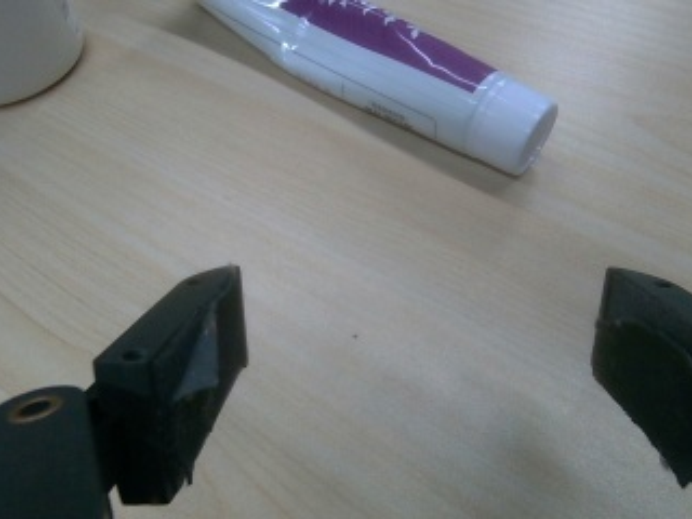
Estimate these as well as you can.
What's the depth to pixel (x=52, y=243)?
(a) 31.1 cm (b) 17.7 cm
b
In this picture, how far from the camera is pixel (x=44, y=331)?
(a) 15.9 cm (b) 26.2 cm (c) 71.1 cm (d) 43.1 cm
a
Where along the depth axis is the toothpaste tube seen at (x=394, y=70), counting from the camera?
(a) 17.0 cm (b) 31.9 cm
a
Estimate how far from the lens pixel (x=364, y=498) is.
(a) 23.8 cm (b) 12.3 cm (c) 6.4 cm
b
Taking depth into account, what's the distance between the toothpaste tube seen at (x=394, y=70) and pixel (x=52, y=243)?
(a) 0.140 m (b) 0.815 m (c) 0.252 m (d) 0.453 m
a
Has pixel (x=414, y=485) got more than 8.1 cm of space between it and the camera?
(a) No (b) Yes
b
